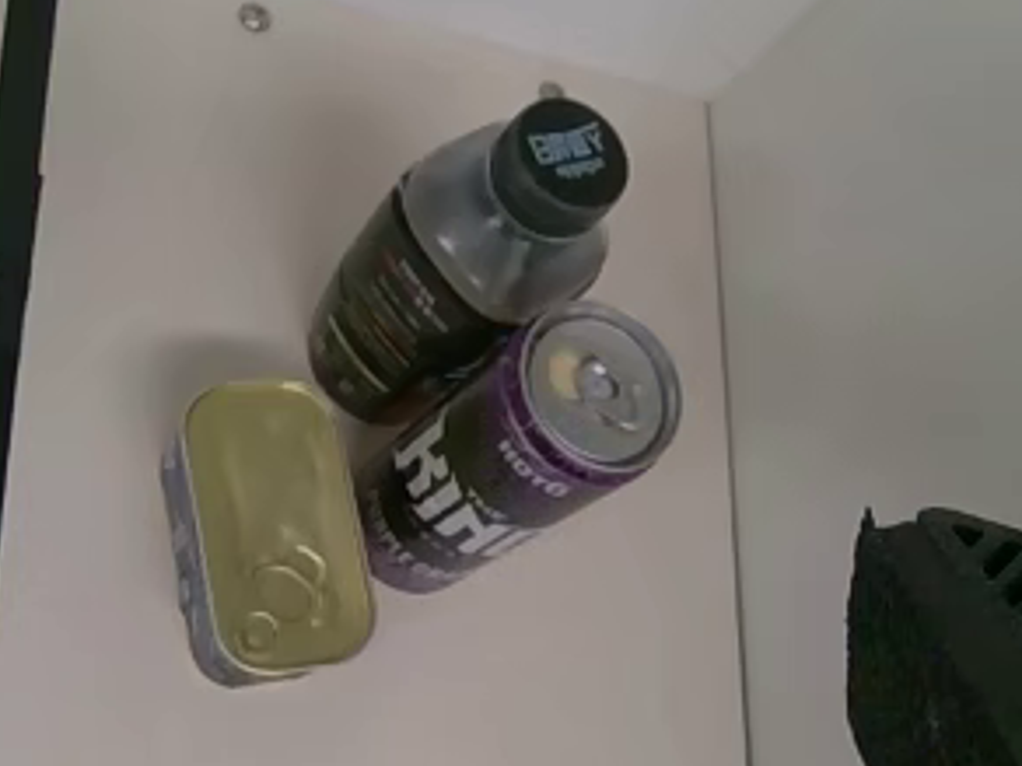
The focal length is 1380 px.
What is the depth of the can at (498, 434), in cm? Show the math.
Physical span ≈ 5.1 cm
Edge pixels: (463, 387), (561, 519)
Span in the image = √((561 − 463)² + (519 − 387)²) = 164 px
Depth = focal length × physical span / span in the image = 1380 × 5.1 / 164 = 42.9 cm
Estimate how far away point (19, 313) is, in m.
0.50
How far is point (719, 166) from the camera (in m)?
0.66
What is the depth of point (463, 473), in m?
0.43
